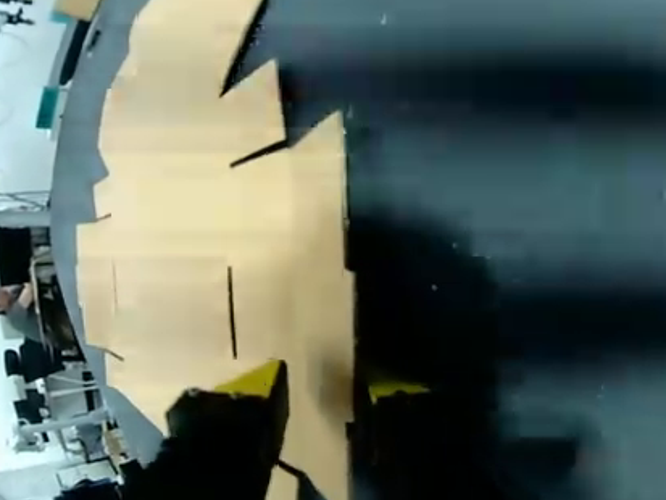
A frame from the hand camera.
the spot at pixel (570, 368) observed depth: 3.0 in.
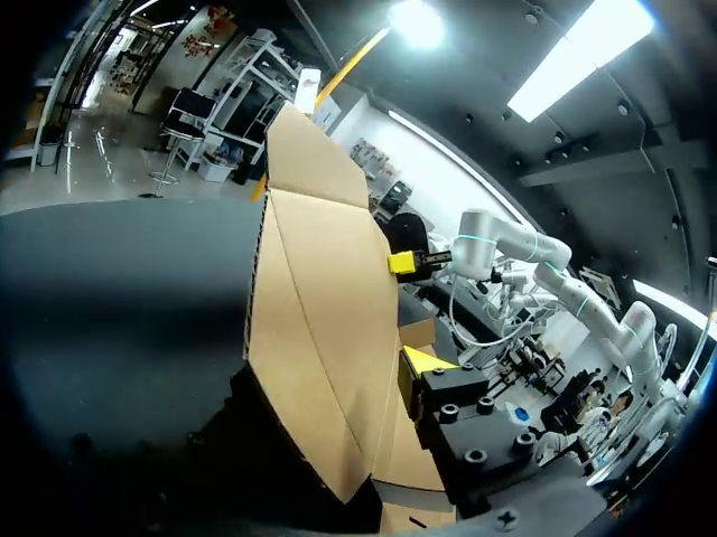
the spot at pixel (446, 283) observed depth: 60.2 in.
